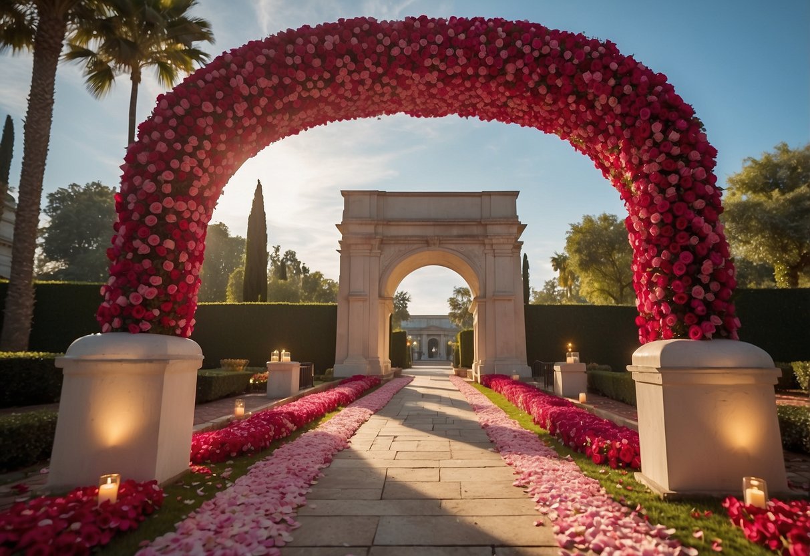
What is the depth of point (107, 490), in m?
3.15
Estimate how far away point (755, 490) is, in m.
3.18
